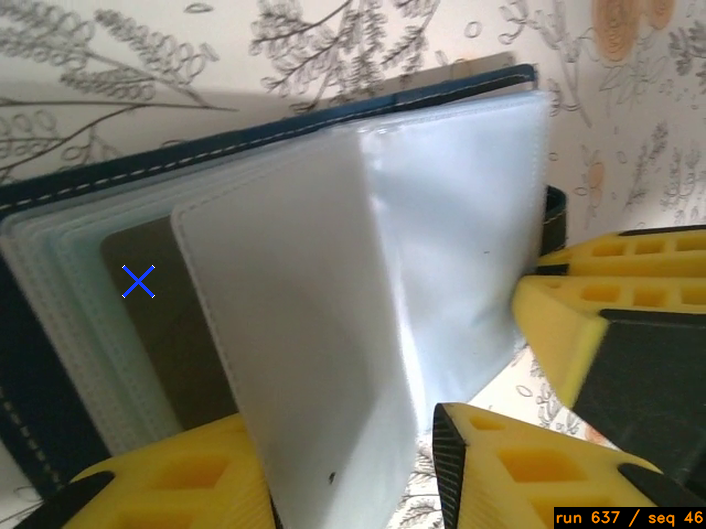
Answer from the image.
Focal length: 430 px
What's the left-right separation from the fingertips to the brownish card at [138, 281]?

Left 0.042 meters.

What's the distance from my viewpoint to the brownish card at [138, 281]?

0.078 meters.

